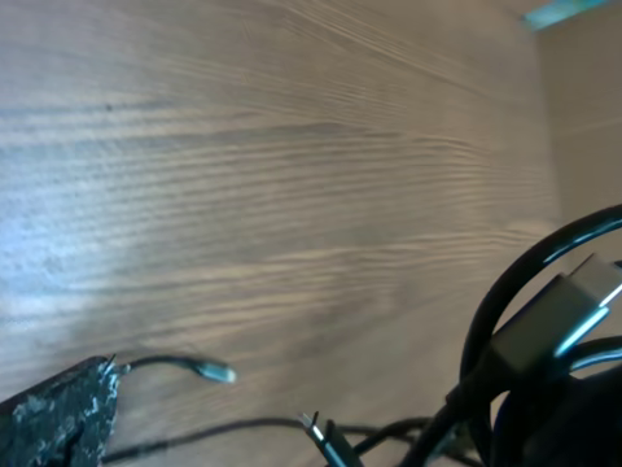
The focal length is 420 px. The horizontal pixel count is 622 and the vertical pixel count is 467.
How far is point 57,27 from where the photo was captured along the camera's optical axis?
260 mm

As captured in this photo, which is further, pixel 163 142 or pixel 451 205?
pixel 451 205

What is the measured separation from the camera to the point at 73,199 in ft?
0.844

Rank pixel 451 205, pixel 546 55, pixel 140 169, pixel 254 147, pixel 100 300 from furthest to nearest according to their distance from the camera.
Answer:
pixel 546 55, pixel 451 205, pixel 254 147, pixel 140 169, pixel 100 300

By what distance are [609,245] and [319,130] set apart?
66.6 cm

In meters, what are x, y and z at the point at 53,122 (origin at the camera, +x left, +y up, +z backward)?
(0.153, 0.066, -0.254)

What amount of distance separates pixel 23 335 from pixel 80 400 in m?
0.187

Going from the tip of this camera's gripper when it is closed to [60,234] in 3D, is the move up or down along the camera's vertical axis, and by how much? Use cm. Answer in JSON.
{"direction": "up", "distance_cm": 3.4}

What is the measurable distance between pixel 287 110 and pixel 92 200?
18.2cm

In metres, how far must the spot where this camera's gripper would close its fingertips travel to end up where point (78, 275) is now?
0.213

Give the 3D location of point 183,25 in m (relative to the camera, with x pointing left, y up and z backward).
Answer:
(0.095, 0.155, -0.316)

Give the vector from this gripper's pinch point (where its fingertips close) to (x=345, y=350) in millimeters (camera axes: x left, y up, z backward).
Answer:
(-30, -76, -298)

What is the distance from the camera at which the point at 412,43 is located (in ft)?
1.708

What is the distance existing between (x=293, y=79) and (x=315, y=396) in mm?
282

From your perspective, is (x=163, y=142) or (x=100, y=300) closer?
(x=100, y=300)

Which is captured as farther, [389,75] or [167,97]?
[389,75]

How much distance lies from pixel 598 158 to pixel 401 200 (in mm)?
531

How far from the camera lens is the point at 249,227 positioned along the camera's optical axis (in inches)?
13.26

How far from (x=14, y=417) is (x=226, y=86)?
1.002 feet

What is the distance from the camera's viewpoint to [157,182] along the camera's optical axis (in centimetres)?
29.2

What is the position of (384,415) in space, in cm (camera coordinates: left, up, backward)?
(-7.4, -18.3, -42.0)

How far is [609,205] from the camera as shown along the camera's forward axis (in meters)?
0.754

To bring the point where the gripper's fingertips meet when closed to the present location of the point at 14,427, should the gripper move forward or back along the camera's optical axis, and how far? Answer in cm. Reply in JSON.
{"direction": "back", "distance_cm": 2.8}

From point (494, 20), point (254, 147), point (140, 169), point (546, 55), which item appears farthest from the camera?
point (546, 55)

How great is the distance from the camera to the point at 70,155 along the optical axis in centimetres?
25.8

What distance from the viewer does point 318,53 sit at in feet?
1.338

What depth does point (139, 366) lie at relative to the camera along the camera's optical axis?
27.2 centimetres
